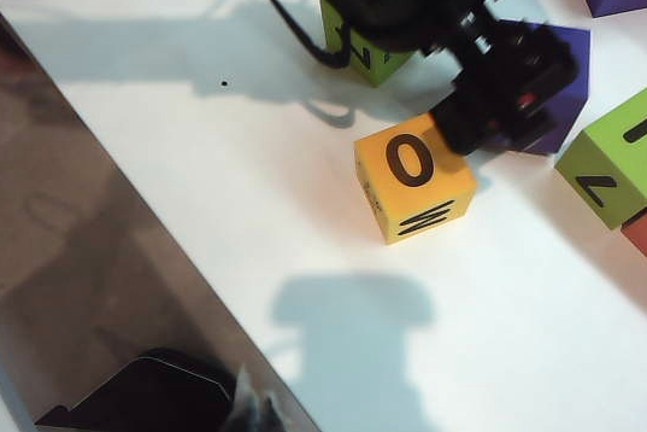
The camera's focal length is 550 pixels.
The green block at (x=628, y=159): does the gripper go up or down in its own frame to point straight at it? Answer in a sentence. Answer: Shift down.
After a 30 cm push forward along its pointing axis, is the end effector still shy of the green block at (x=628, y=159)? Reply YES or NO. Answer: NO
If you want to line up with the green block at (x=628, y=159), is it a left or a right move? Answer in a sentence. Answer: I'd say right.
